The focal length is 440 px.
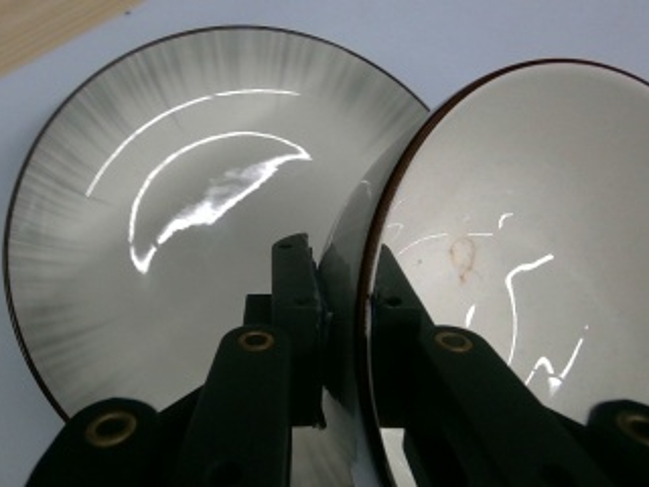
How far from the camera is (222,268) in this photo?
0.177 metres

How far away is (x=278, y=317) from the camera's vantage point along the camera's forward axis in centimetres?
7.9

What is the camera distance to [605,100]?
122mm

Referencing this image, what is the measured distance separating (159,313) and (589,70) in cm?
15.5

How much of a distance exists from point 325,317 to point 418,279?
7.3 cm

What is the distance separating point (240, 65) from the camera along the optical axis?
0.187 meters

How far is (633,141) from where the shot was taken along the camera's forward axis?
13.4 cm

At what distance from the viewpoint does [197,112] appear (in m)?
0.187

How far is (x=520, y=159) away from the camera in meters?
0.142

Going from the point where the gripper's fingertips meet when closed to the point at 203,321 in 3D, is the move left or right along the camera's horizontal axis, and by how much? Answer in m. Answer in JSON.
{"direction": "left", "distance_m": 0.048}

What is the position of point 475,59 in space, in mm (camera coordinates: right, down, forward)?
(87, -107, 263)

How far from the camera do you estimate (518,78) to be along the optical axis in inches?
4.20

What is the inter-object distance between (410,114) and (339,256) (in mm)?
134

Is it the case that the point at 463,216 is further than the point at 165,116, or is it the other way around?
the point at 165,116

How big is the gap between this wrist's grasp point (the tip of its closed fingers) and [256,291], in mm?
72

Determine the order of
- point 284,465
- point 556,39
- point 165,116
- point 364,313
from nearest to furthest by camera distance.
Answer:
1. point 284,465
2. point 364,313
3. point 165,116
4. point 556,39

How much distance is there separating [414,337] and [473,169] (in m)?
0.082

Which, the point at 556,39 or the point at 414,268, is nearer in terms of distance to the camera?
the point at 414,268

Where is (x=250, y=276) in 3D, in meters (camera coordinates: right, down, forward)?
(-0.031, 0.014, 0.180)

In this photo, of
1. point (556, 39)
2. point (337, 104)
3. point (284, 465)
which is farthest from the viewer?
point (556, 39)

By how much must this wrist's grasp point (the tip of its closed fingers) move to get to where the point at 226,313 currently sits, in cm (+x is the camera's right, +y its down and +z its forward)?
(-3.9, 2.0, 5.9)

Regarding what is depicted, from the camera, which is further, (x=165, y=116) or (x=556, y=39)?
(x=556, y=39)

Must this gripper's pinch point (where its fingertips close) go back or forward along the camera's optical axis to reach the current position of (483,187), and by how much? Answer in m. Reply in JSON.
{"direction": "forward", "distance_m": 0.034}

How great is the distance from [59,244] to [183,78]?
0.083 m

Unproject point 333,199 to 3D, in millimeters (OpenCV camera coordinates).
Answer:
(4, -20, 203)

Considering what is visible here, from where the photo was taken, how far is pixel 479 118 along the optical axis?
12.0 centimetres

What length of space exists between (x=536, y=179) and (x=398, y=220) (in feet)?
0.164
